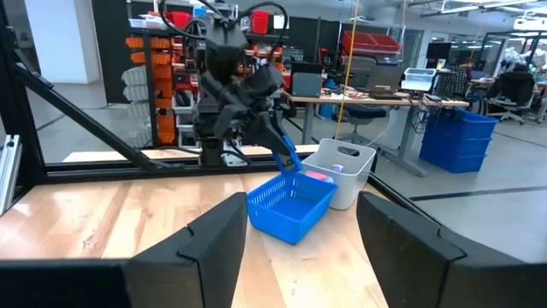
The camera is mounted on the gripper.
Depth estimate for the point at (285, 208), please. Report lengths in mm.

Approximately 534 millimeters.

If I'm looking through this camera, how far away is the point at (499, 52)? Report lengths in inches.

Approximately 195.7 inches.

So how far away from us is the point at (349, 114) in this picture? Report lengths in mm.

Approximately 3060 millimeters.

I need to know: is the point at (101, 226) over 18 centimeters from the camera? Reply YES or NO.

YES.

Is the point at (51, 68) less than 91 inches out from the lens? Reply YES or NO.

NO.

